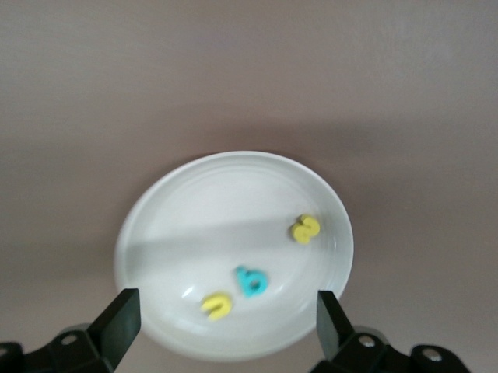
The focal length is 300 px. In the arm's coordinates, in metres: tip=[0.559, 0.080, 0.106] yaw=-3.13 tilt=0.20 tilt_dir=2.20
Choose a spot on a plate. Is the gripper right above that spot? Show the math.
Plate: pixel (220, 215)
Going straight down, the gripper lands at: (223, 223)
Offset right in the picture ≈ -0.002 m
Offset up in the picture ≈ 0.008 m
Picture right, in the arm's axes = (cos(yaw), sin(yaw)) = (cos(-3.13), sin(-3.13)) = (-1.000, -0.012)
Picture up, in the arm's axes = (-sin(yaw), cos(yaw)) = (0.012, -1.000)
Move = offset right · picture right + offset up · picture up = -0.002 · (-1.000, -0.012) + 0.008 · (0.012, -1.000) = (0.002, -0.008) m
New position = tip + move = (0.559, 0.080) + (0.002, -0.008) = (0.561, 0.072) m
Distance to move = √(0.002² + (-0.008)²) = 0.008 m
Lined up (within 0.02 m)? 0.008 < 0.02, so yes
